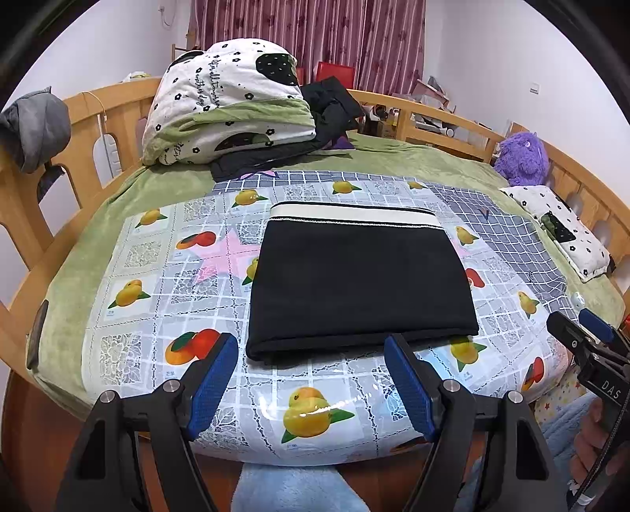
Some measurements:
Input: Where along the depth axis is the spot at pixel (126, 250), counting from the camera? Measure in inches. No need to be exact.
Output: roughly 16 in
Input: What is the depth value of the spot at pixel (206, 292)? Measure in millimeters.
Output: roughly 343 mm
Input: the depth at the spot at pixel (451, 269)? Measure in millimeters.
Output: roughly 350 mm
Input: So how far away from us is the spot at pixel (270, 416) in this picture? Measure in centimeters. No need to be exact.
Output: roughly 23 cm
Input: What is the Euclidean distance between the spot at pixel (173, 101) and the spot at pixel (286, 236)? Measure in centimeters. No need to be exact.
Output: roughly 66 cm
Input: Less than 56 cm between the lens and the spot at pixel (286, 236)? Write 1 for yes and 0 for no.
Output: 1
